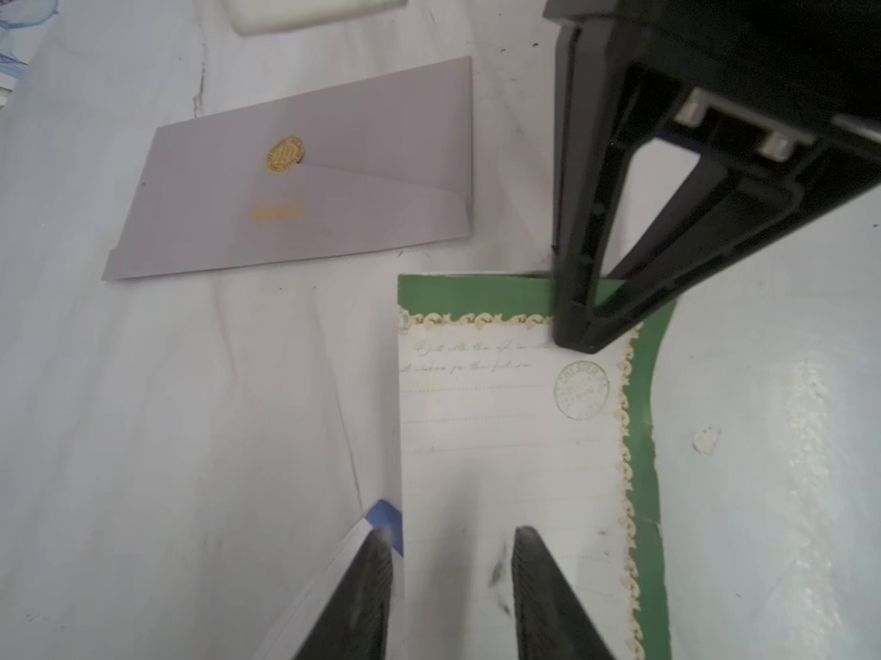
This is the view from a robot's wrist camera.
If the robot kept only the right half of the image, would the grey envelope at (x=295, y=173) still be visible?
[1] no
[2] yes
1
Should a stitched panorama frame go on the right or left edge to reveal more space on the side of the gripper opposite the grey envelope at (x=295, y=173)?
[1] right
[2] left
1
